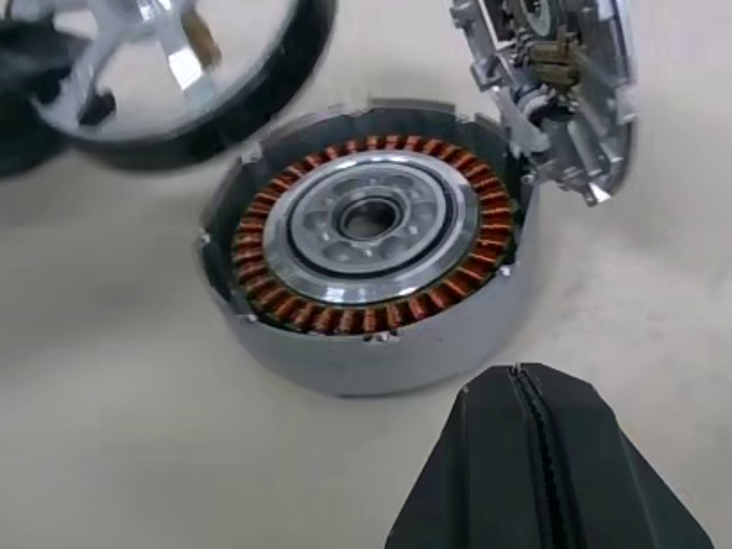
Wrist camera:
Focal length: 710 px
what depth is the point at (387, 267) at 0.184 metres
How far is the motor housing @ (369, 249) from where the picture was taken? 0.189 metres
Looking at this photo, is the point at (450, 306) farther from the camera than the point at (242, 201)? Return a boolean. false
